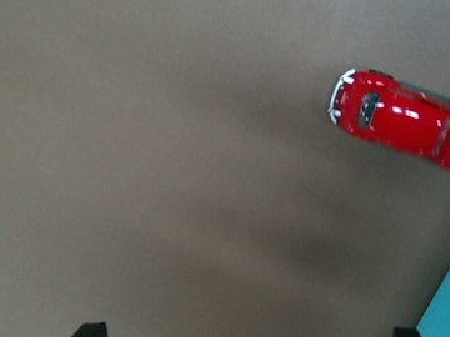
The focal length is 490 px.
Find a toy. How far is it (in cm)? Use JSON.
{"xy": [376, 107], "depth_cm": 30.3}
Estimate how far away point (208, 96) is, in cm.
35.6
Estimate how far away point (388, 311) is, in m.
0.38
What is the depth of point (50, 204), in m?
0.39
